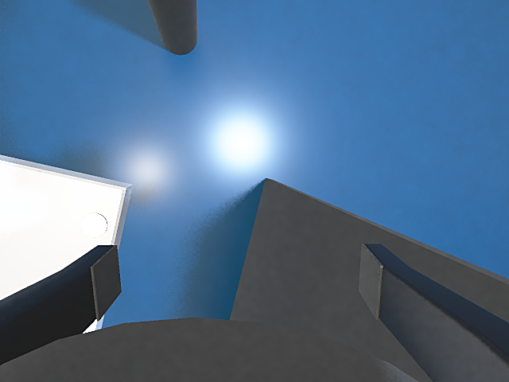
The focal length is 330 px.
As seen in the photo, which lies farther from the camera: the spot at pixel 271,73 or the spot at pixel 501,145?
the spot at pixel 501,145

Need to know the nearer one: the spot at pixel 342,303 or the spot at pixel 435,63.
the spot at pixel 342,303

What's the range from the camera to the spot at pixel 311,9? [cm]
87.7cm

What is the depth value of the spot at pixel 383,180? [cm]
97.1cm

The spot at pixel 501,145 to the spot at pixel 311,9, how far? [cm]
71.4cm

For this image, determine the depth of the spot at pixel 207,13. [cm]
83.7cm

